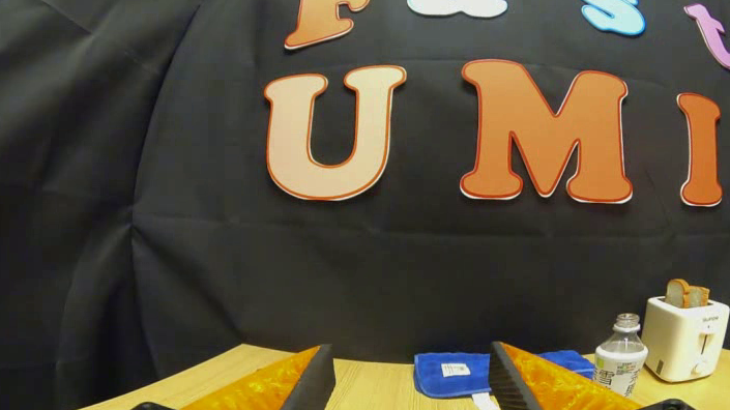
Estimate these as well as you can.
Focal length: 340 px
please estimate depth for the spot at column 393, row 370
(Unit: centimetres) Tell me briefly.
The depth of the spot at column 393, row 370 is 63.8 cm.

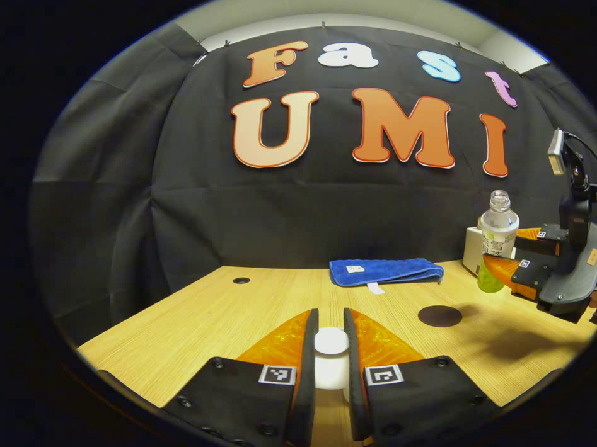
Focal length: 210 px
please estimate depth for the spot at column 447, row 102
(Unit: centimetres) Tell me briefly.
The depth of the spot at column 447, row 102 is 47.7 cm.

